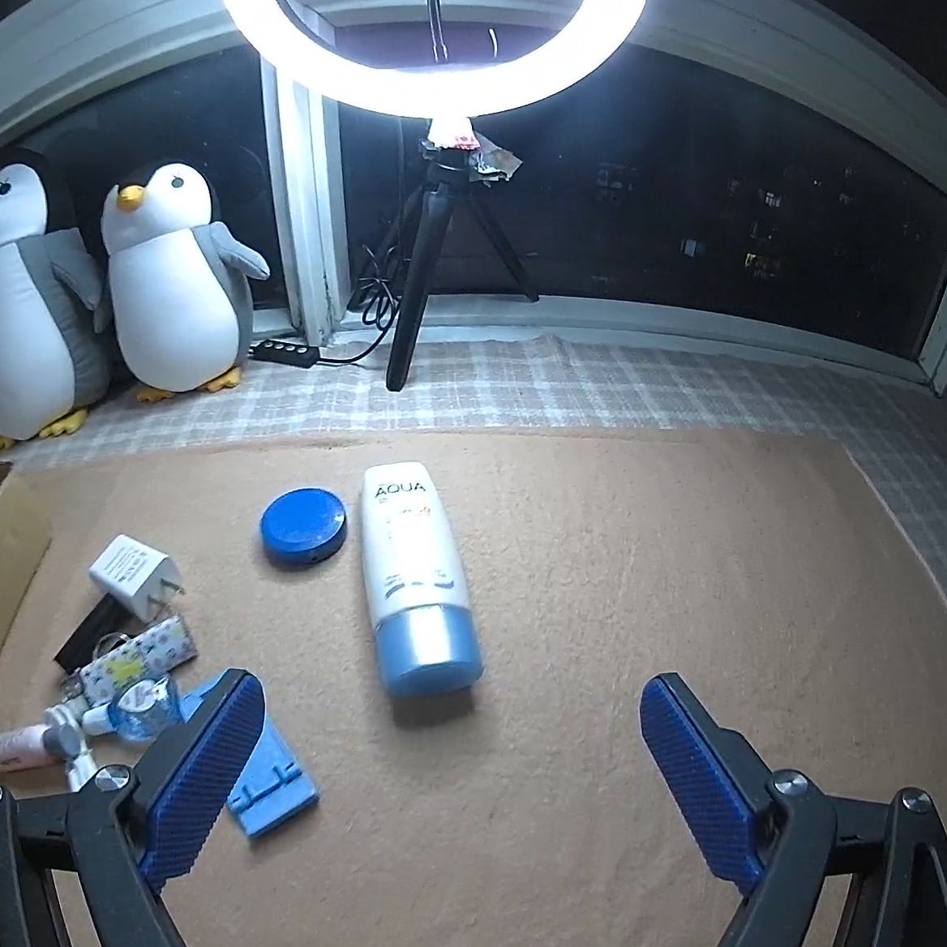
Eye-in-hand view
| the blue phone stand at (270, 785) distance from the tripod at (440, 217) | 0.37 m |
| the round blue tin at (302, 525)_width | 0.05 m |
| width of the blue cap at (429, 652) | 0.04 m |
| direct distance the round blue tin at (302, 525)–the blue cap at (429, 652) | 0.11 m |
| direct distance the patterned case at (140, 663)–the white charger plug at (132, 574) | 0.05 m |
